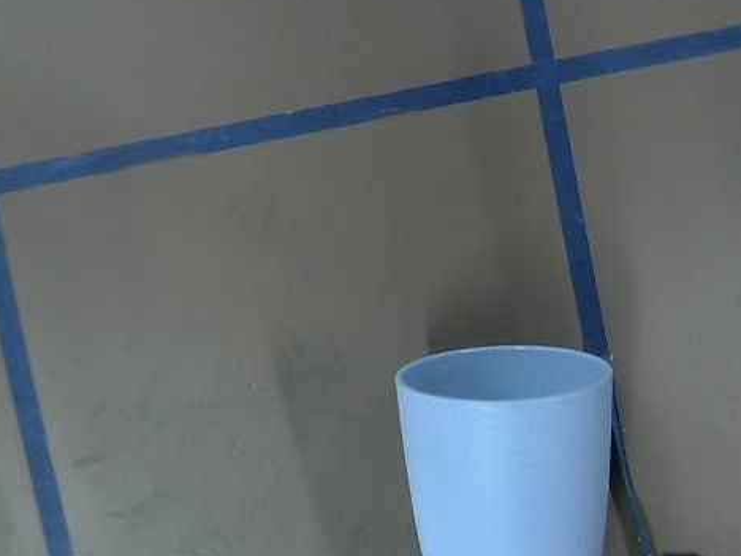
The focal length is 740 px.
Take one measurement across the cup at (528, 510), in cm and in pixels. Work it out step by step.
True size ≈ 6.7 cm
Opposite edges: (414, 510), (605, 510)
Size in pixels = 605 - 414 = 191 px
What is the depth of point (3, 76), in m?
0.29
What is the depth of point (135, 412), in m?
0.30
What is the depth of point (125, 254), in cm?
30.0
